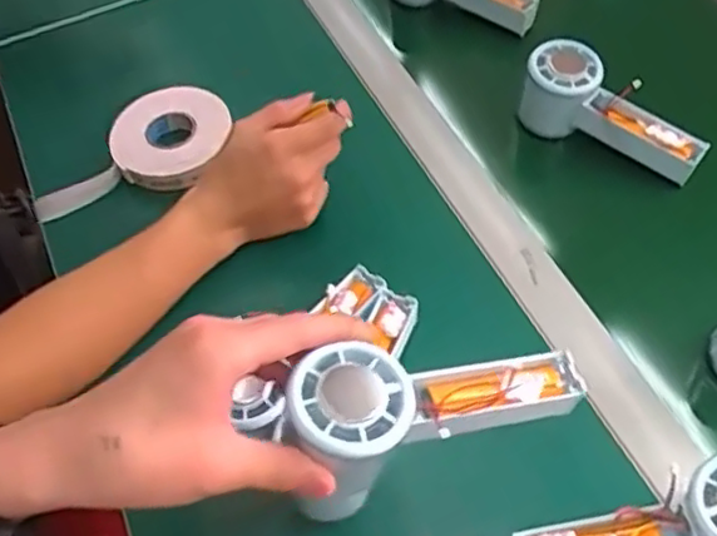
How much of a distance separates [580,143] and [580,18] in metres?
0.48

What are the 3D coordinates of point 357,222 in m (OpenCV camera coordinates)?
(-0.001, -0.041, 0.678)

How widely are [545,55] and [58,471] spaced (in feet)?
1.53

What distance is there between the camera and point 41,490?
318mm

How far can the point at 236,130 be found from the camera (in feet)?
1.79

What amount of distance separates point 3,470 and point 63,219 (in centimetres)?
33.3

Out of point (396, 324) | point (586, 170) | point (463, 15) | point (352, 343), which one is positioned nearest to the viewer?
point (352, 343)

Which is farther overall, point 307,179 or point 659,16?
point 659,16

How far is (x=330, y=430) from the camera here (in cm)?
33.1

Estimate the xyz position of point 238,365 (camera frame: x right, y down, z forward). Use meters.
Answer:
(-0.052, 0.042, 0.327)

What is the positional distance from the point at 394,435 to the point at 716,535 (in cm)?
18.6

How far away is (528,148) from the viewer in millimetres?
654

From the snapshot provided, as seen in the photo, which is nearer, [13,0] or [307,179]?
[307,179]

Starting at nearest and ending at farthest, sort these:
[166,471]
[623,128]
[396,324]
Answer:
[166,471] < [396,324] < [623,128]

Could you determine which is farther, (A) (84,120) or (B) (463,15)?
(A) (84,120)

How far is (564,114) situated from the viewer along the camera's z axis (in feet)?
1.99

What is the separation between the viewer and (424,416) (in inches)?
14.12

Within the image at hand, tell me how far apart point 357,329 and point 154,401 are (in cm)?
9.9

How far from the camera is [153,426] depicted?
31.5 centimetres

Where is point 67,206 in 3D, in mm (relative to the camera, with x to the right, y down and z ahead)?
(-235, -50, 609)

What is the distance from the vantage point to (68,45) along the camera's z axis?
2.641 ft

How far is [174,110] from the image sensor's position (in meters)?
0.64

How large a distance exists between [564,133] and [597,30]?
48.8 centimetres
